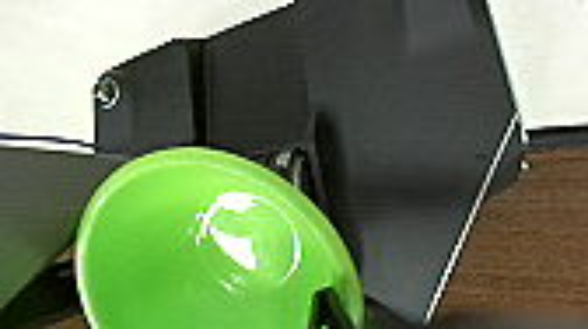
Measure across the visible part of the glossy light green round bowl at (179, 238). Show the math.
Physical size ≈ 11.0 cm
Endpoints: (78, 238), (341, 238)
Size in the image = 341 − 78 = 263 px
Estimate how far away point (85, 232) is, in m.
0.133
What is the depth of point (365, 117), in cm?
39.1
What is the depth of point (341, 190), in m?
0.387
